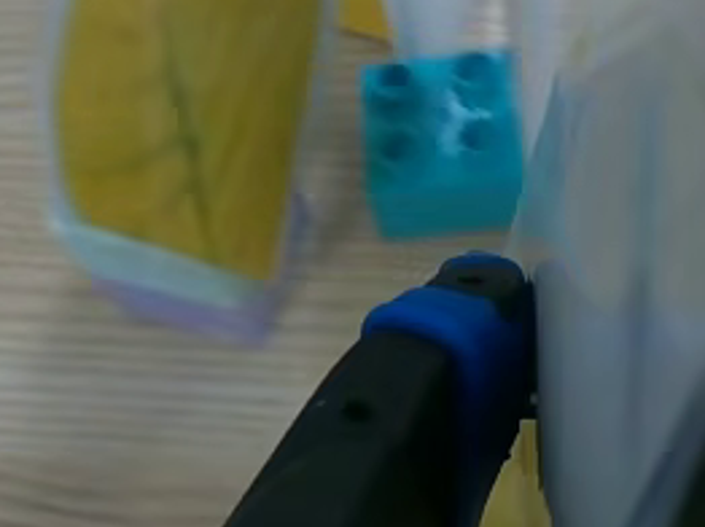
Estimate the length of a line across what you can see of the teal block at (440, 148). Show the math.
True size ≈ 3.6 cm
Opposite edges: (432, 57), (449, 234)
Size in the image = √((449 - 432)² + (234 - 57)²) = 178 px
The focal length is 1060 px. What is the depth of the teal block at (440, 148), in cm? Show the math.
Distance = focal length × true size / size in the image = 1060 × 3.6 / 178 = 21.4 cm
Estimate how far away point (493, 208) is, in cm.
21.4
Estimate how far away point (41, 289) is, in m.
0.228
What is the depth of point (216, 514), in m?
0.201
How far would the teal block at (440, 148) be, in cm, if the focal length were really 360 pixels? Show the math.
Distance = focal length × true size / size in the image = 360 × 3.6 / 178 = 7.3 cm
